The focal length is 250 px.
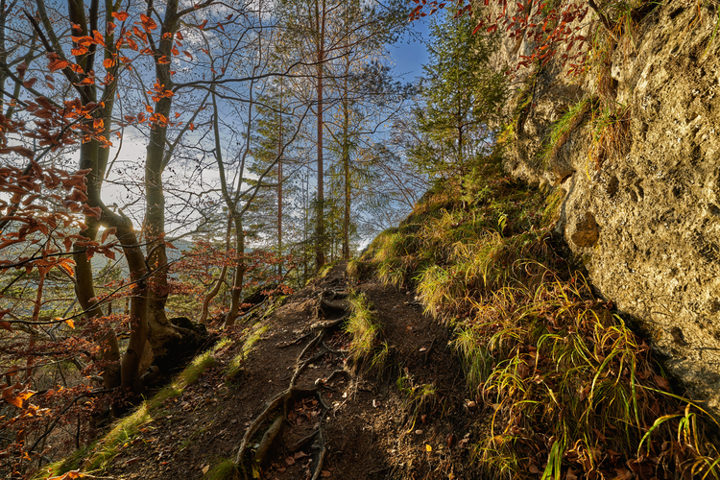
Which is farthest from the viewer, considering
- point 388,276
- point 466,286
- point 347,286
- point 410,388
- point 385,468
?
point 347,286

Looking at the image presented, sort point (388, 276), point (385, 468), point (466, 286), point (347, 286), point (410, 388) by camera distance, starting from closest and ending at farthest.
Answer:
point (385, 468), point (410, 388), point (466, 286), point (388, 276), point (347, 286)

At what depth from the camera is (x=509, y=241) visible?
362cm

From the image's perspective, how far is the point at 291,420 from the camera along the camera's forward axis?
3.09 m

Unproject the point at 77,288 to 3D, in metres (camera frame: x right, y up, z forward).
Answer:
(-4.66, -0.80, 4.13)

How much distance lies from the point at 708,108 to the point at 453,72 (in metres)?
3.74

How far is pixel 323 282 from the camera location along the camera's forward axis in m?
7.21

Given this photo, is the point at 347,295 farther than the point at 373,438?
Yes

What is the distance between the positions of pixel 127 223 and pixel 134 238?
25cm

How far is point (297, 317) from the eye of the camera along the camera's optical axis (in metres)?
5.65

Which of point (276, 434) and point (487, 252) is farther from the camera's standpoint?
point (487, 252)

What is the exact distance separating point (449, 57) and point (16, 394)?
6.86 m

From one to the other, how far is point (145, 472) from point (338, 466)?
1.99 metres

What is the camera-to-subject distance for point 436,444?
237cm

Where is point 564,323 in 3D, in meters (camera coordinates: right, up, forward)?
(2.10, -0.85, 2.56)

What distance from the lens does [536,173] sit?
14.4 ft

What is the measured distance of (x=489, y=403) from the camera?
239 centimetres

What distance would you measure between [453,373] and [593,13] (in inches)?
190

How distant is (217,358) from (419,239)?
4.68 m

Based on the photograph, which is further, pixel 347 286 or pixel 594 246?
pixel 347 286

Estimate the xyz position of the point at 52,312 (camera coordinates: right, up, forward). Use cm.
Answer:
(-734, -173, 598)

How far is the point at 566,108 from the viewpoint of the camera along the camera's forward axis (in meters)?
3.63

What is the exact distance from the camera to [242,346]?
5062 millimetres
